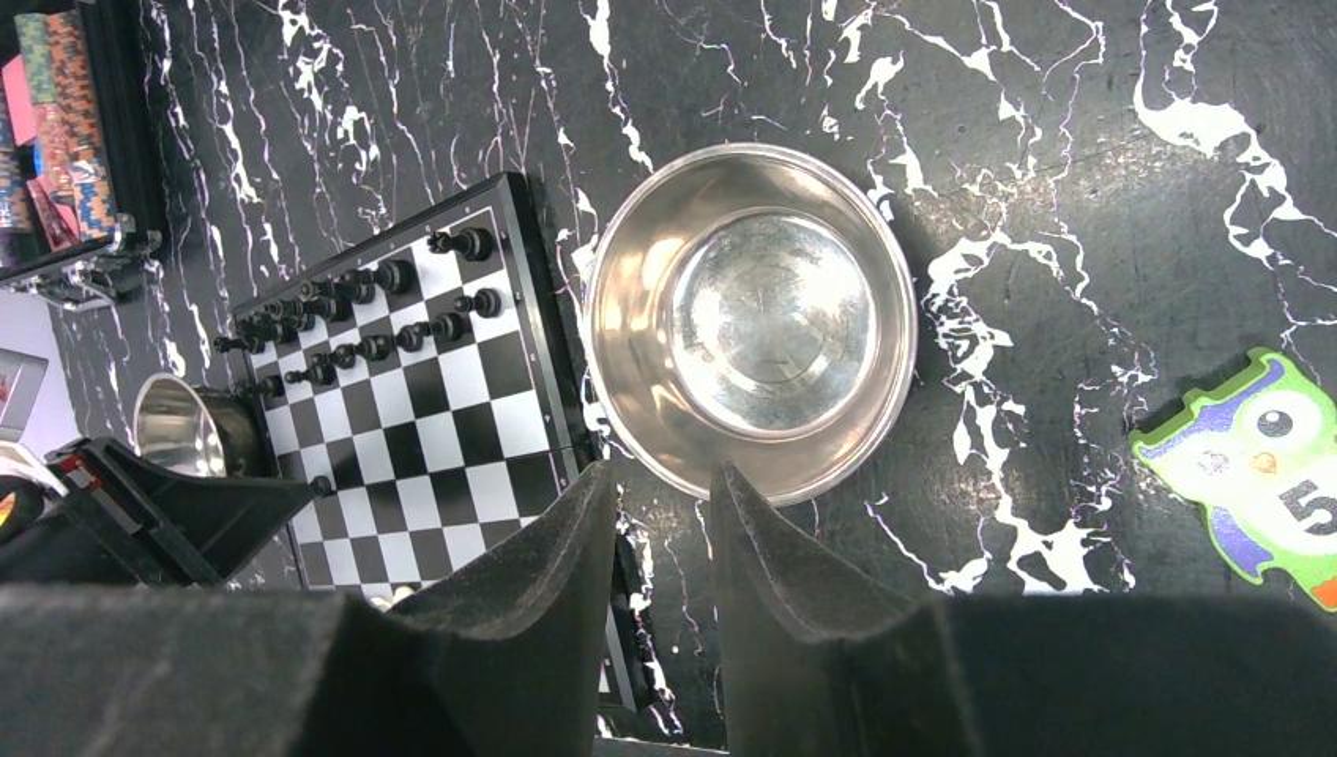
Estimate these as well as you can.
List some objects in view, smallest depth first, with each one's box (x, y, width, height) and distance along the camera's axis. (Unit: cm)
1. green and purple owl eraser: [1130, 349, 207, 263], 20.2 cm
2. silver metal bowl: [583, 144, 335, 361], 29.8 cm
3. black chess piece: [454, 289, 49, 28], 34.6 cm
4. black chess piece: [429, 227, 66, 35], 34.6 cm
5. black chess piece: [430, 312, 38, 30], 36.4 cm
6. black chess piece: [345, 260, 70, 35], 37.7 cm
7. black chess piece: [394, 322, 38, 30], 37.8 cm
8. black and white chessboard: [233, 175, 357, 424], 39.4 cm
9. black chess piece: [355, 334, 39, 27], 39.4 cm
10. black chess piece: [334, 270, 43, 34], 39.5 cm
11. black chess piece: [309, 295, 43, 27], 41.0 cm
12. black chess piece: [284, 353, 52, 33], 43.0 cm
13. black chess piece: [249, 317, 47, 27], 43.8 cm
14. black chess piece: [233, 375, 51, 24], 46.3 cm

